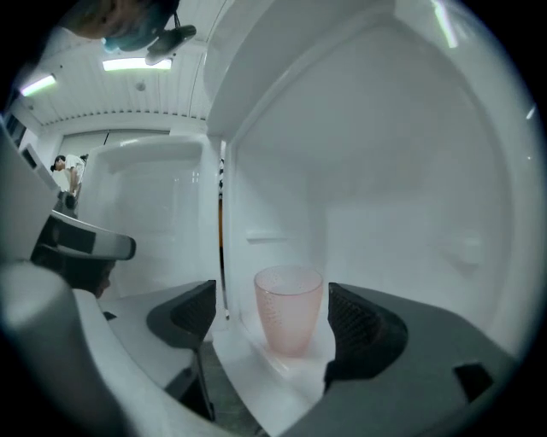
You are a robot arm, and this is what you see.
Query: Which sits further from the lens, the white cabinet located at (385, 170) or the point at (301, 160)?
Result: The point at (301, 160).
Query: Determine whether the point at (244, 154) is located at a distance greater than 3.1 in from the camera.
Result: Yep.
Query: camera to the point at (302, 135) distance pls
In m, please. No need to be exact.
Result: ~0.16 m.
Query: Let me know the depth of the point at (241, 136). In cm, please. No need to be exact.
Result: ~17 cm.
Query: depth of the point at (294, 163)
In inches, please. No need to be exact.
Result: ~9 in.
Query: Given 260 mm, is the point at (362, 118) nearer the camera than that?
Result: Yep.
